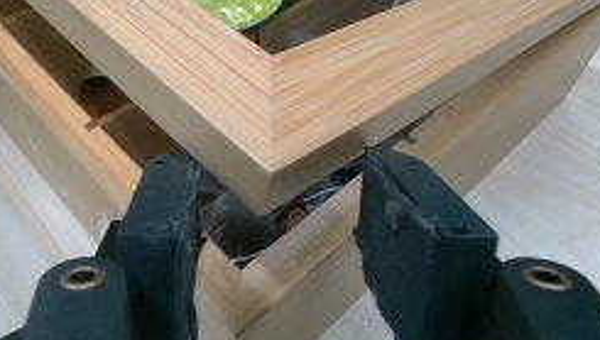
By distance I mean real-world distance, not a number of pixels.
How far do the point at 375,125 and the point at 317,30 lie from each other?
12.2cm

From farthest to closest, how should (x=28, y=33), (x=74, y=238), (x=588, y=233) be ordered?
(x=588, y=233), (x=74, y=238), (x=28, y=33)

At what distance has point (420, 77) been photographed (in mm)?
114

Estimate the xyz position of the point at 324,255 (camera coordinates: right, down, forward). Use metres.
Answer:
(0.006, 0.021, 0.135)

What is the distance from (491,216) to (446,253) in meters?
0.183

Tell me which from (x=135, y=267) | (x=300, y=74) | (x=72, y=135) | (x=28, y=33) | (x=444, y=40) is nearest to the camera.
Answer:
(x=135, y=267)

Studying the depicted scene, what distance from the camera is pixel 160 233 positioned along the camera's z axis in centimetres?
6.8

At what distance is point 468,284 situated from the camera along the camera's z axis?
7.5cm

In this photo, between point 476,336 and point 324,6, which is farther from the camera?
point 324,6

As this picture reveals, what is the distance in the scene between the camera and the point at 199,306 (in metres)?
0.133

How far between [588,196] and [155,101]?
0.221m

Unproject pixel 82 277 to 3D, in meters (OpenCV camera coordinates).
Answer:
(-0.029, 0.014, 0.067)

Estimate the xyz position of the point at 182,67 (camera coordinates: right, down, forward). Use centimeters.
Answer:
(-2.2, -1.9, 9.7)

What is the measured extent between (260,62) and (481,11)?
0.079 m

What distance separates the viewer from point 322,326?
195 mm

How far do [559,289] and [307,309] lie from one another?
100 millimetres

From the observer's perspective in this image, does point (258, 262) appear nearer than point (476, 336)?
No

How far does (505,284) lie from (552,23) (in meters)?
0.128

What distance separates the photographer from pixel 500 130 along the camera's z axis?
21.3cm

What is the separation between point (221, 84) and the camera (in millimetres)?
96

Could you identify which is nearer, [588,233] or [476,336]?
[476,336]

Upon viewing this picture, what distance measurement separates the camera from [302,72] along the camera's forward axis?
4.10 inches

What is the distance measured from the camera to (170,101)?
9.6 centimetres
